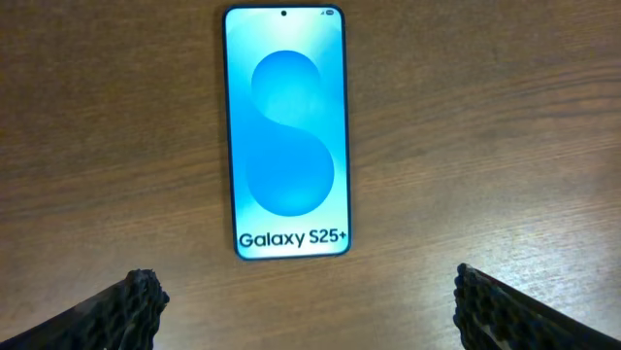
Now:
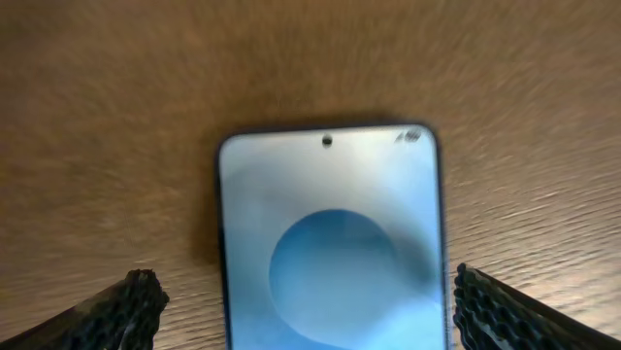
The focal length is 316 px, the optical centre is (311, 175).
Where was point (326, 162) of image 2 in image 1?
[283, 24]
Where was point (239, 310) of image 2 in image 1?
[235, 103]
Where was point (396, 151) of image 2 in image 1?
[321, 20]
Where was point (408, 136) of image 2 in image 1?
[328, 12]
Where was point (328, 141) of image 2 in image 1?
[284, 13]
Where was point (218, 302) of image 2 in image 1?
[222, 106]
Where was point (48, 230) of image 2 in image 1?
[124, 61]
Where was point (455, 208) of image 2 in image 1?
[355, 60]
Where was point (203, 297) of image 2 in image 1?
[214, 103]
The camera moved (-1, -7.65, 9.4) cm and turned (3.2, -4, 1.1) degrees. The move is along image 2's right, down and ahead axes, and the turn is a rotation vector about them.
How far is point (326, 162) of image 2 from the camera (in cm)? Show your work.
Same point in image 1: (283, 24)
Lens distortion: small
With the camera's turn undone = (283, 24) rotated by (-3.2, 4, -1.1) degrees = (303, 46)
Disparity in y = 46 - 162 = -116 px
Pixels from centre = 46 - 175 = -129 px
Depth = (focal length * move down - pixels from centre * move ahead) / disparity = (316 * (-7.65) - (-129) * 9.4) / (-116) = (-2417.4 - (-1212.6)) / (-116) = -1204.8 / (-116) = 10.4 cm
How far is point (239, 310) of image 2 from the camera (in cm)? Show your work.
Same point in image 1: (235, 103)
Lens distortion: small
With the camera's turn undone = (235, 103) rotated by (-3.2, 4, -1.1) degrees = (258, 123)
Disparity in y = 123 - 310 = -187 px
Pixels from centre = 123 - 175 = -52 px
Depth = (focal length * move down - pixels from centre * move ahead) / disparity = (316 * (-7.65) - (-52) * 9.4) / (-187) = (-2417.4 - (-488.8)) / (-187) = -1928.6 / (-187) = 10.3 cm
